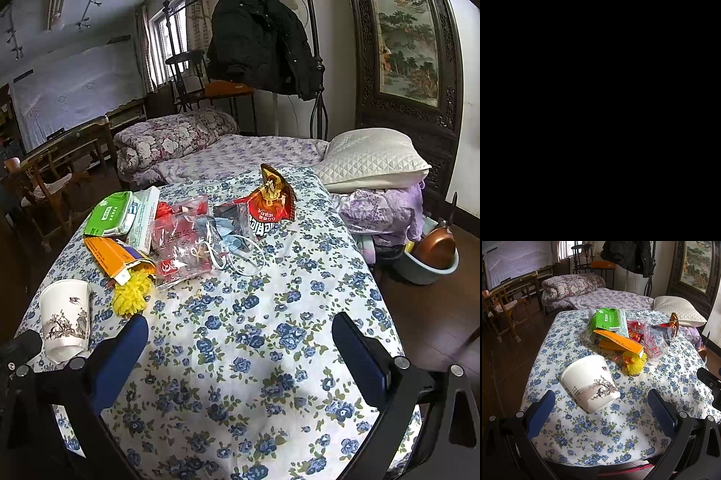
Measured from the camera, point (90,227) is 24.5cm away.
The vector from point (336,158) to point (244,103) has a length of 143.3cm.
The distance between the lens and point (244,103) is 167.9cm.
Of point (335,327) and point (64,305), the lower depth value goes to point (335,327).
